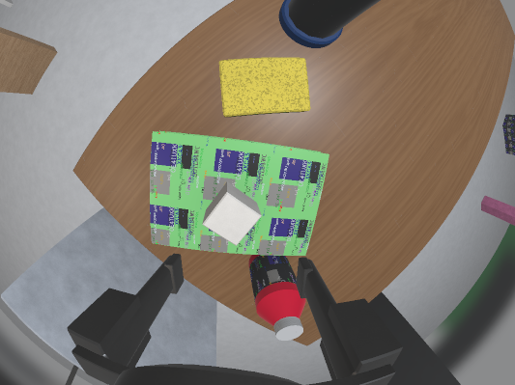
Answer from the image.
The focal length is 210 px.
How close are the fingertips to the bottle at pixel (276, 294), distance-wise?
Distance is 8.9cm.
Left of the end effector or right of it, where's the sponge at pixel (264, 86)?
From what I can see, right.
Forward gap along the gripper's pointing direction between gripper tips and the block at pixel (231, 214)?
Approx. 6.2cm.
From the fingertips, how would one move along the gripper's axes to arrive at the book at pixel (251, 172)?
0.9cm right, 7.1cm up and 10.2cm forward from the fingertips.
